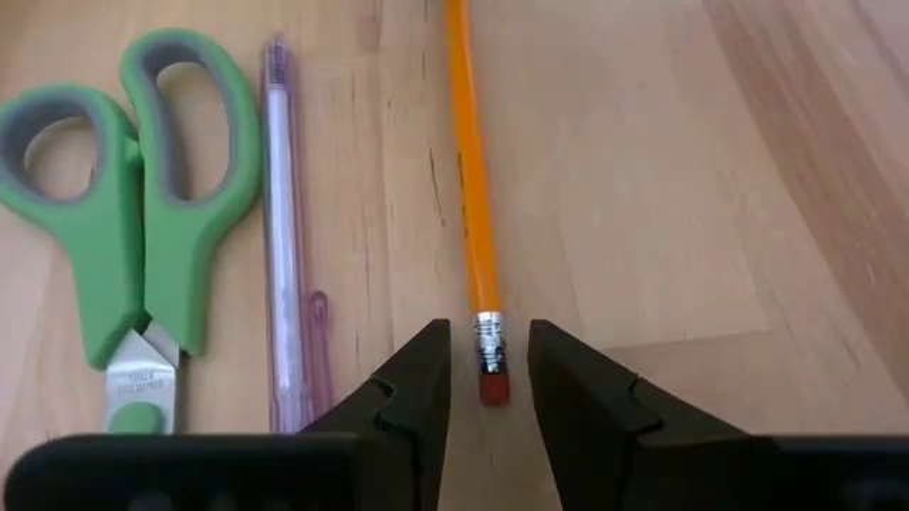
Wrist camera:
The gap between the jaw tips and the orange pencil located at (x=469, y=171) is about 1.8 in.
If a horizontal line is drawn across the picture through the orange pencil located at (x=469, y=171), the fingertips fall below it.
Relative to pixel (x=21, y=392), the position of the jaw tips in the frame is higher.
